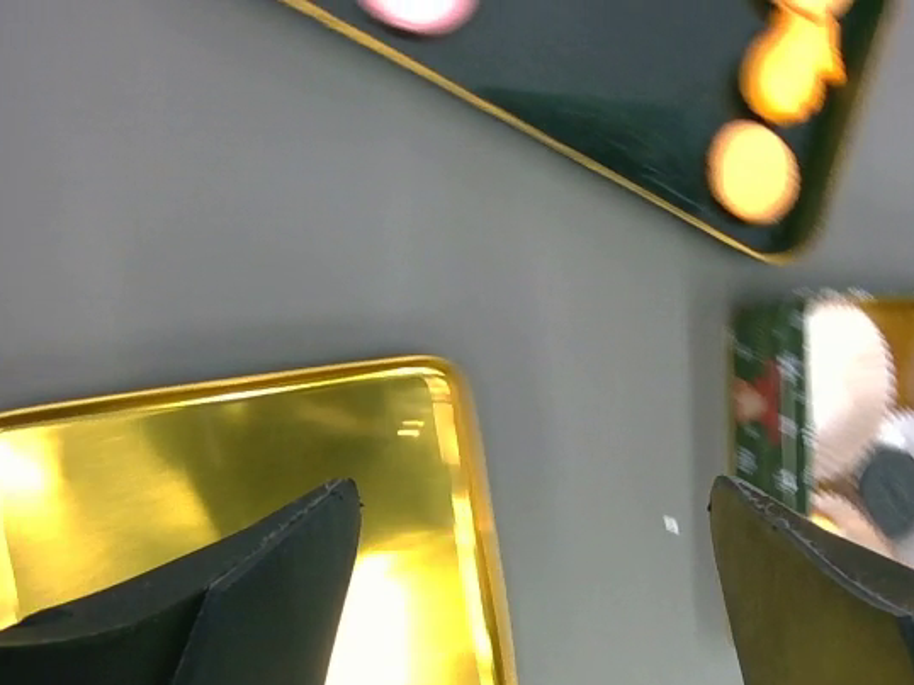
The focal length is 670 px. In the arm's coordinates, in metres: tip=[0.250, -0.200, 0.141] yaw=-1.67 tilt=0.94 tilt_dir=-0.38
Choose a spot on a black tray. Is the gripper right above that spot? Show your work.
Black tray: pixel (619, 84)
Where the gripper would land: (425, 462)
Gap right in the image: about 0.084 m
Gap up in the image: about 0.163 m
Image right, in the arm's axes = (cos(yaw), sin(yaw)) = (cos(-1.67), sin(-1.67)) = (-0.099, -0.995)
Image up, in the arm's axes = (-sin(yaw), cos(yaw)) = (0.995, -0.099)
Move = gap right * image right + gap up * image up = 0.084 * (-0.099, -0.995) + 0.163 * (0.995, -0.099) = (0.154, -0.100) m
New position = tip + move = (0.250, -0.200) + (0.154, -0.100) = (0.404, -0.300) m
Length of the move = sqrt(0.154^2 + (-0.100)^2) = 0.184 m
Lined up (within 0.02 m)? 0.184 >= 0.02, so no
